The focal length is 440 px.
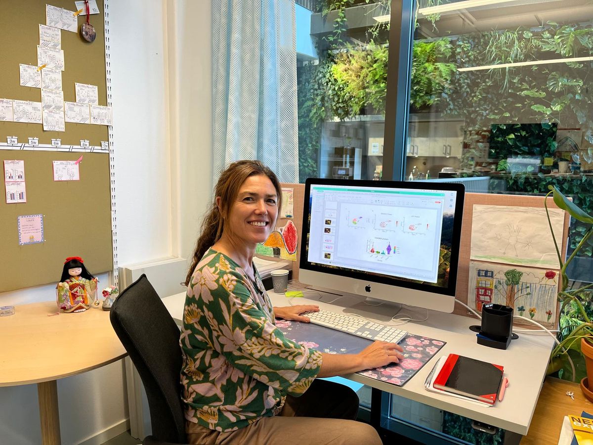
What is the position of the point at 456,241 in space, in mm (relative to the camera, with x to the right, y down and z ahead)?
(498, 58, 1353)

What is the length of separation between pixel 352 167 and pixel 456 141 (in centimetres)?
53

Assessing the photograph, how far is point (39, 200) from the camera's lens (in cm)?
173

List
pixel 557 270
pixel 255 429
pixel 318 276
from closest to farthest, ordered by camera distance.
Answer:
pixel 255 429 → pixel 557 270 → pixel 318 276

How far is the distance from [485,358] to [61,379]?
1.69m

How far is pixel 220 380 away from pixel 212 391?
3 centimetres

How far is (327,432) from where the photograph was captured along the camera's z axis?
3.61ft

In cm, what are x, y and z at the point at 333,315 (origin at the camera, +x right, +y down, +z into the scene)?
(13, 32, 149)

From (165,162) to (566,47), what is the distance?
1798mm

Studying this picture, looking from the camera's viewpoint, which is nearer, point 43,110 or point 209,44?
point 43,110

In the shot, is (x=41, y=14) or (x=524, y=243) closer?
(x=524, y=243)

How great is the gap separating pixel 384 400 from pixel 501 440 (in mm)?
538

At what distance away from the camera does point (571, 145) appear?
161 cm

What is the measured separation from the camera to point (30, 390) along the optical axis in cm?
177

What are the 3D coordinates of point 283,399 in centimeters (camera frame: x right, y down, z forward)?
(-4, 51, 125)

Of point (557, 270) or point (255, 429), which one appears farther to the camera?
point (557, 270)

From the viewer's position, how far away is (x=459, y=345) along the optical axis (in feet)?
4.23

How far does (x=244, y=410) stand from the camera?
1.11m

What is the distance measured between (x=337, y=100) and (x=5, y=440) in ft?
6.80

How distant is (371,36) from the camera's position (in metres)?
2.07

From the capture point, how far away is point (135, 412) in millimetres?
2072

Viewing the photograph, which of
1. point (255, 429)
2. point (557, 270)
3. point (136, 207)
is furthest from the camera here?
point (136, 207)

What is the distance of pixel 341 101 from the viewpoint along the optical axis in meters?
2.21
